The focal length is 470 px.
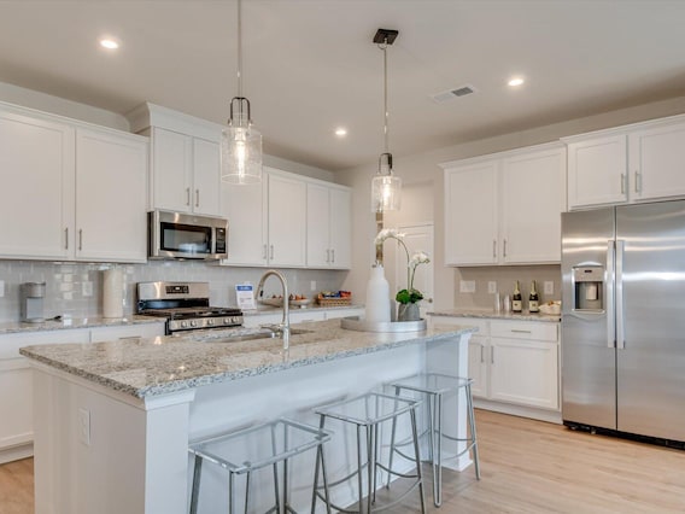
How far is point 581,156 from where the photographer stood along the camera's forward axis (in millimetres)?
4041

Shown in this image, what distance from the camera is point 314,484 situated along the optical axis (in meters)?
2.20

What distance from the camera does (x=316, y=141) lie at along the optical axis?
5.11 meters

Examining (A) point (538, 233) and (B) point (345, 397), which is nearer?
(B) point (345, 397)

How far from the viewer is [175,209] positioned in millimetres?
4219

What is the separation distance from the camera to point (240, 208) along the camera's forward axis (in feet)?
16.0

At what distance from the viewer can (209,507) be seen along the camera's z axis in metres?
1.86

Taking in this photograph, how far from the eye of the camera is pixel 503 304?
4853mm

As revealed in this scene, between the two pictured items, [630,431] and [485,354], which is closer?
[630,431]

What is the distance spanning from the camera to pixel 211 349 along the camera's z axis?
6.71 ft

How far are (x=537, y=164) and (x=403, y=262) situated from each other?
2.08 meters

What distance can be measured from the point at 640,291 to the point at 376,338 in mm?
2349

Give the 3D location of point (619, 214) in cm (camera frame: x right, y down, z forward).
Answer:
(213, -33, 366)

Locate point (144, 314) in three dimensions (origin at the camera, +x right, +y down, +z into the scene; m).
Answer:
(-1.73, 0.50, 4.09)

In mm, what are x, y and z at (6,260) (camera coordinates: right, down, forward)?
(-2455, 22, 3420)

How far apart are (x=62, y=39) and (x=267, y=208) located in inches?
101

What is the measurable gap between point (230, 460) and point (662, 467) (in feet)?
9.32

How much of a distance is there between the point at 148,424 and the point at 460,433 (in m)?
2.27

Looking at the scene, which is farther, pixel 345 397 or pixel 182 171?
pixel 182 171

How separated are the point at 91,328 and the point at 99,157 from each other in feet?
4.50

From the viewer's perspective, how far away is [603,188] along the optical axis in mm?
3923

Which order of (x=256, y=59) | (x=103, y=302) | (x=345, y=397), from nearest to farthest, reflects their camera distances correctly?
(x=345, y=397)
(x=256, y=59)
(x=103, y=302)

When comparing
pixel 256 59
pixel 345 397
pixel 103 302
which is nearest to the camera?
pixel 345 397
